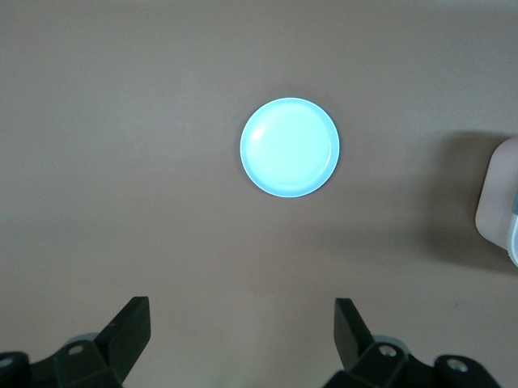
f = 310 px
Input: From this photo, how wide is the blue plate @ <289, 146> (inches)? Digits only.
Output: 7.4
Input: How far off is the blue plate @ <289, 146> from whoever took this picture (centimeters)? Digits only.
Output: 60.0
